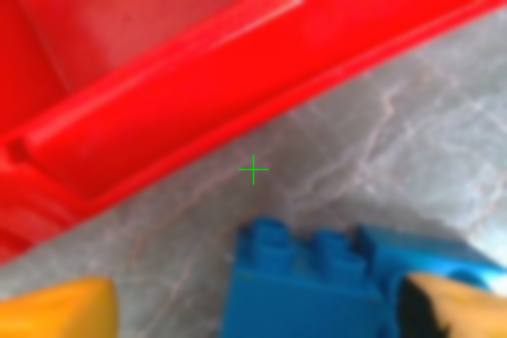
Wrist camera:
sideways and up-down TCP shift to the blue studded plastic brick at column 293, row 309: right by 8 millimeters; down by 2 millimeters
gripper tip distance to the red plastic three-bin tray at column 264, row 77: 44 millimeters
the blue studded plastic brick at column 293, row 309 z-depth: 93 millimeters
